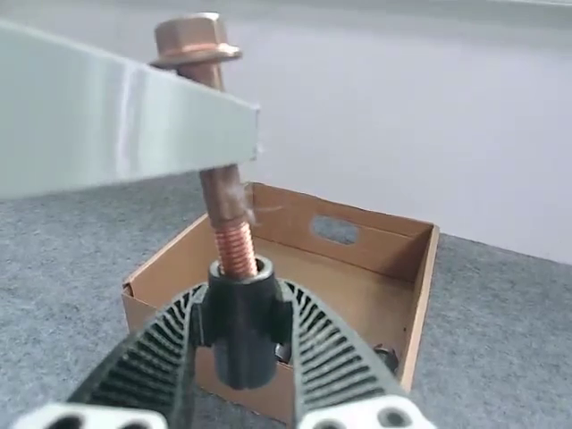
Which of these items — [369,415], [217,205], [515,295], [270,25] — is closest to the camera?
[369,415]

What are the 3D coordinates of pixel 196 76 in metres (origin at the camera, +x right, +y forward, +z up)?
(-0.022, 0.091, 0.031)

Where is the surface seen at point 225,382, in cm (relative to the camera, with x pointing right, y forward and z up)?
(-2.0, 11.9, -4.9)

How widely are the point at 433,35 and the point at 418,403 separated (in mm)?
338

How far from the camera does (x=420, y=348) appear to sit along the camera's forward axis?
32.7 cm

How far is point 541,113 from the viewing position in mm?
396

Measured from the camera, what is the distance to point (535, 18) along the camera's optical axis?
1.197 feet

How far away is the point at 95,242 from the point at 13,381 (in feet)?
0.56

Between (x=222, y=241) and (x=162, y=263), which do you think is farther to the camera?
(x=162, y=263)

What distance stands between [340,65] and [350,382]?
42.0cm

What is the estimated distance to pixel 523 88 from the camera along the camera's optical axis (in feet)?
1.29

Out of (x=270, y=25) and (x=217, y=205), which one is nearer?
(x=217, y=205)

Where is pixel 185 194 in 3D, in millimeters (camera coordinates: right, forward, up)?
(-142, 534, 27)

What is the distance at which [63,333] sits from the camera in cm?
31.5

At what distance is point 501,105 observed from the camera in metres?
0.41

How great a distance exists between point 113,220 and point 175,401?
0.43 m

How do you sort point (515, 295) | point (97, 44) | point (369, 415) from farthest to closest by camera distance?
1. point (97, 44)
2. point (515, 295)
3. point (369, 415)

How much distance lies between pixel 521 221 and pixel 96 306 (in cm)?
43.7

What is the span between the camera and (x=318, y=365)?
3.49 inches

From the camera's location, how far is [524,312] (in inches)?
14.72

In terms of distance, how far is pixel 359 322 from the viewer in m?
0.35

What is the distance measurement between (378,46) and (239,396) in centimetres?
36.1

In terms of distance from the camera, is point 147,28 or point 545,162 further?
point 147,28
